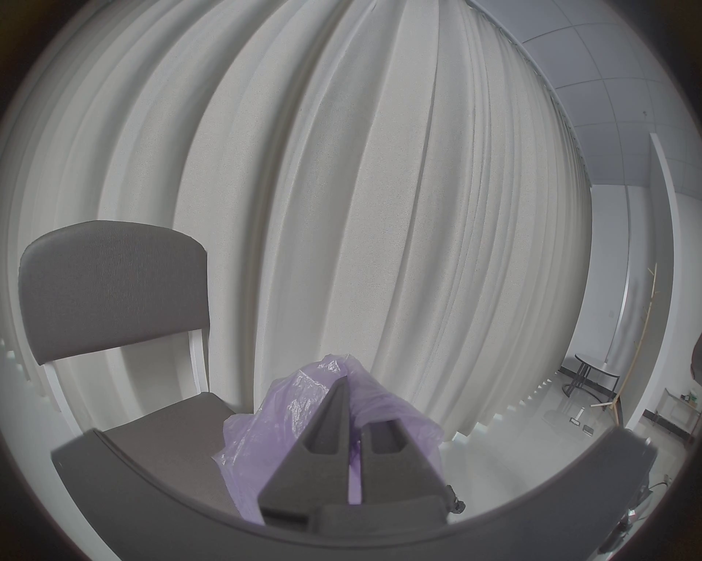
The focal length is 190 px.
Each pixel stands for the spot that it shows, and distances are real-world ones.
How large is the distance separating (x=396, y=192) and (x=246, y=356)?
1.569 ft

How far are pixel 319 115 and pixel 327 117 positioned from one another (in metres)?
0.018

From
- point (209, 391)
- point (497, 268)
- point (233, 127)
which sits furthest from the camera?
point (497, 268)

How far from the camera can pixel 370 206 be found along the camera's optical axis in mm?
397

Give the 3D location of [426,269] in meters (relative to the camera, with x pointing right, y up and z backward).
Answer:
(0.178, 0.026, -0.426)

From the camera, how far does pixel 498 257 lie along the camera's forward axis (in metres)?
0.525

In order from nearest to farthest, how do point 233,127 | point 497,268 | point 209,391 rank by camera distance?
point 233,127
point 209,391
point 497,268

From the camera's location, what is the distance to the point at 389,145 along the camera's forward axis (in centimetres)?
37.4

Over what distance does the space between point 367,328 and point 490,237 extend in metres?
0.458

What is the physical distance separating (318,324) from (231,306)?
19.3 cm

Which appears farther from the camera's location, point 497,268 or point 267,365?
point 497,268

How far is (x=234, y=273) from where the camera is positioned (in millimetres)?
333

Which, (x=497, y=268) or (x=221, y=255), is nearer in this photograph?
(x=221, y=255)

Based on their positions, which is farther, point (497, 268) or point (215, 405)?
point (497, 268)

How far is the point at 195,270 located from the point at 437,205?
1.766 feet

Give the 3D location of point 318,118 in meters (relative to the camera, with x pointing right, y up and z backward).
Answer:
(-0.060, 0.304, -0.286)

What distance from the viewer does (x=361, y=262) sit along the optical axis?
0.411 m

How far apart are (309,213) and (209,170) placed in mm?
238

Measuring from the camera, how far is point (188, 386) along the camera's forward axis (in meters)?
0.352

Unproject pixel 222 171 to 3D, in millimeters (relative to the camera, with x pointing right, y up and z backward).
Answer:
(-252, 214, -296)

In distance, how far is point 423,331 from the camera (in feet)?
1.473

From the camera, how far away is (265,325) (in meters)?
0.333

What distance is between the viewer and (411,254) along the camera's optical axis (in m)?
0.416
